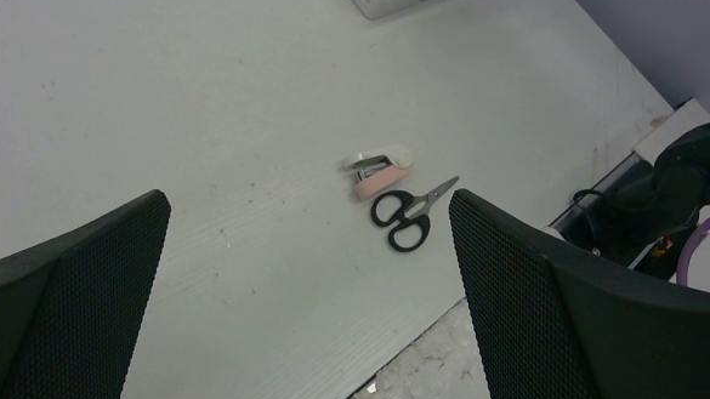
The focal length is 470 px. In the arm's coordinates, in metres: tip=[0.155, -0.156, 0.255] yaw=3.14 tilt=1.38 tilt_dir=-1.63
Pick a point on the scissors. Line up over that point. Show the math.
Scissors: at (420, 218)
Going straight down, the gripper lands at: (215, 337)
Gap right in the picture ≈ 0.181 m
Gap up in the picture ≈ 0.114 m
Picture right, in the arm's axes = (cos(yaw), sin(yaw)) = (cos(3.14), sin(3.14)) = (-1.000, 0.002)
Picture up, in the arm's axes = (-sin(yaw), cos(yaw)) = (-0.002, -1.000)
Move = gap right · picture right + gap up · picture up = 0.181 · (-1.000, 0.002) + 0.114 · (-0.002, -1.000) = (-0.181, -0.114) m
Goal = tip + move = (0.155, -0.156) + (-0.181, -0.114) = (-0.026, -0.270) m
Length of the move = √((-0.181)² + (-0.114)²) = 0.214 m
Lined up before the move (within 0.02 m)? 0.214 ≥ 0.02, so no
